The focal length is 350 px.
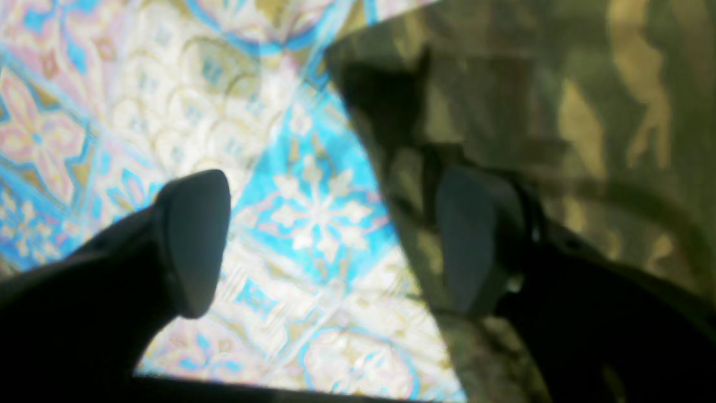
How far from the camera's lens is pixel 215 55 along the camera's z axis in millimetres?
179

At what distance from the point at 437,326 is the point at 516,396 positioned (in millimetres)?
68

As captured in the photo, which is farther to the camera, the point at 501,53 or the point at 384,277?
the point at 384,277

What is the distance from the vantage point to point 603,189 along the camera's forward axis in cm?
16.8

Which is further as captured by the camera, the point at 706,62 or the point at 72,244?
the point at 72,244

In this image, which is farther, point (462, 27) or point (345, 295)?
point (345, 295)

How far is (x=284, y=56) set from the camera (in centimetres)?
17.2

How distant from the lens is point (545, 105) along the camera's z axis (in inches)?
6.26

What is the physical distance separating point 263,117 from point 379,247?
0.098m

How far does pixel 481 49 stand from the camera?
15.5 centimetres

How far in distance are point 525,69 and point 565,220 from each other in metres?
0.077

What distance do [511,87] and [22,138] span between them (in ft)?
0.992

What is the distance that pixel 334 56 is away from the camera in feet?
0.547

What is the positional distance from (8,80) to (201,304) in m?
0.243

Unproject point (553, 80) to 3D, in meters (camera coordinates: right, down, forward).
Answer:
(0.084, -0.052, 0.155)

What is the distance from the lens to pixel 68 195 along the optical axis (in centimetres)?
23.9

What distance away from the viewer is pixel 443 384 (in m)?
0.233

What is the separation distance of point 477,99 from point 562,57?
0.036m

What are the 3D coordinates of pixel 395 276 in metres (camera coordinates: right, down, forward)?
(0.023, 0.046, 0.211)

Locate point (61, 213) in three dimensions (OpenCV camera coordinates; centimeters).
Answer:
(-21.8, 0.9, 24.7)

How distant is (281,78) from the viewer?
0.177 metres
